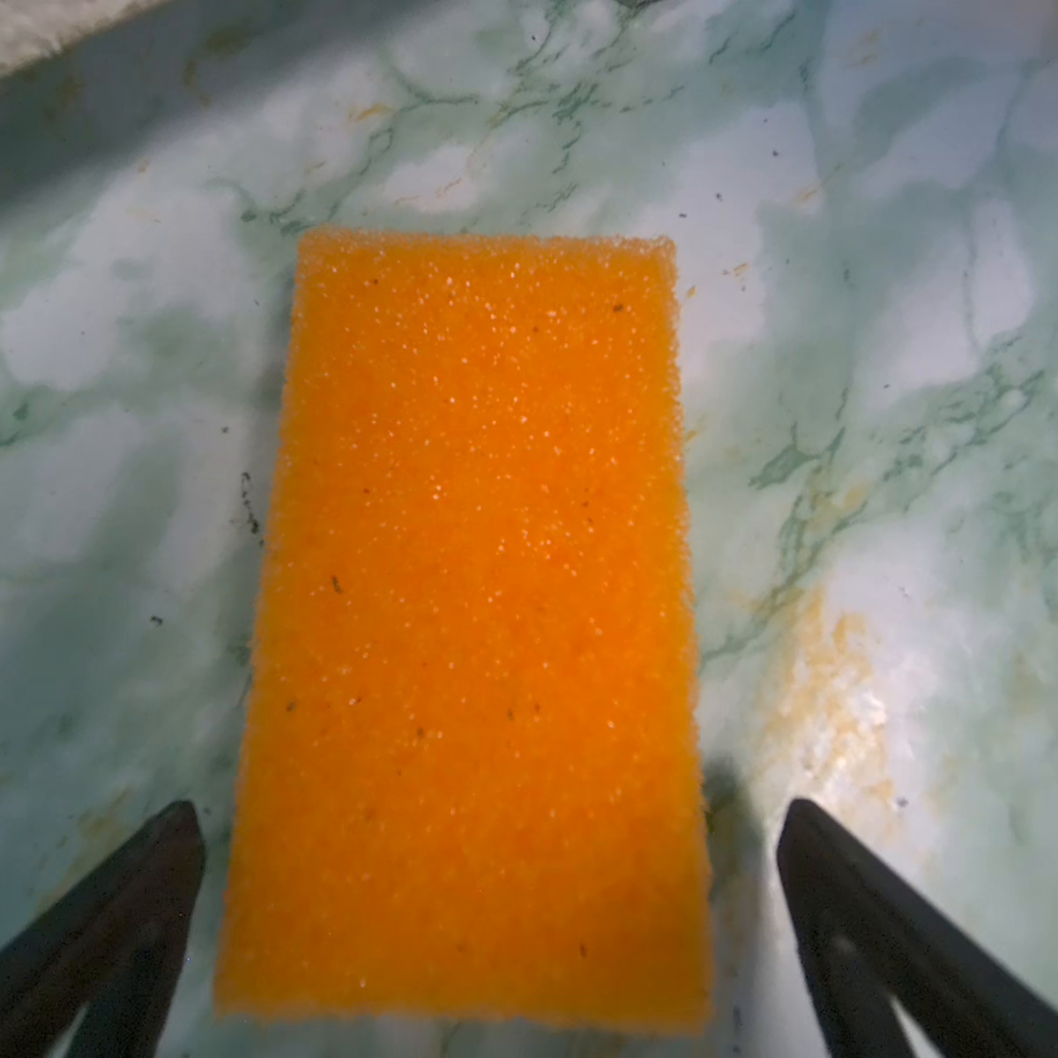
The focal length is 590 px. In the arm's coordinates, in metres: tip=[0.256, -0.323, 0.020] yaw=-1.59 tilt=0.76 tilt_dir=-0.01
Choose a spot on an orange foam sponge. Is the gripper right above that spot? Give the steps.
Orange foam sponge: at (471, 857)
Where the gripper would land: (482, 833)
Error right in the picture ≈ -0.002 m
Error up in the picture ≈ -0.001 m
Picture right, in the arm's axes = (cos(yaw), sin(yaw)) = (cos(-1.59), sin(-1.59)) = (-0.019, -1.000)
Picture up, in the arm's axes = (-sin(yaw), cos(yaw)) = (1.000, -0.019)
Move = error right × picture right + error up × picture up = -0.002 × (-0.019, -1.000) + (-0.001) × (1.000, -0.019) = (-0.001, 0.002) m
New position = tip + move = (0.256, -0.323) + (-0.001, 0.002) = (0.255, -0.321) m
Length of the move = √((-0.001)² + 0.002²) = 0.002 m
Lined up (within 0.02 m)? 0.002 < 0.02, so yes
